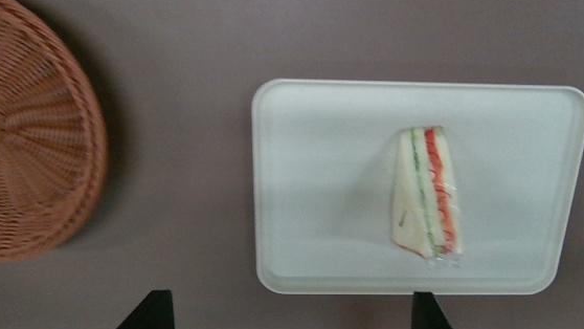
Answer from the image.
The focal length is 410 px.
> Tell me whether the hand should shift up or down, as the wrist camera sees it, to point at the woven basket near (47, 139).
Needs to go up.
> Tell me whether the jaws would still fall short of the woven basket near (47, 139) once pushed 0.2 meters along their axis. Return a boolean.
true
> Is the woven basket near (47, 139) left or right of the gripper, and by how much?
Just about 0.291 meters to the left.
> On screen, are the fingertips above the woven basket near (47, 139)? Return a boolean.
False.
